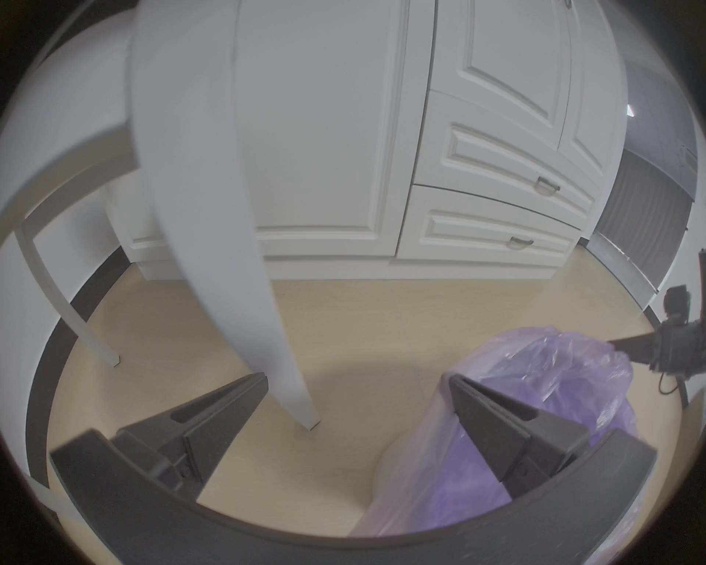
farther from camera (the surface at 313,256 vs the surface at 225,327) = surface at 313,256
sensor-to-surface at 285,134 distance (millimeters) = 266
the surface at 334,143 camera distance (millimeters) = 286
depth reading for the surface at 364,350 (millimeters) = 362
camera proximity the surface at 322,414 vs the surface at 310,230 = surface at 322,414
est. distance the surface at 313,256 to the surface at 310,230 (millimeters) = 72
true distance the surface at 225,327 to the surface at 364,350 (millimeters) = 330
straight-line distance the surface at 322,414 to the surface at 285,134 (millimeters) = 470
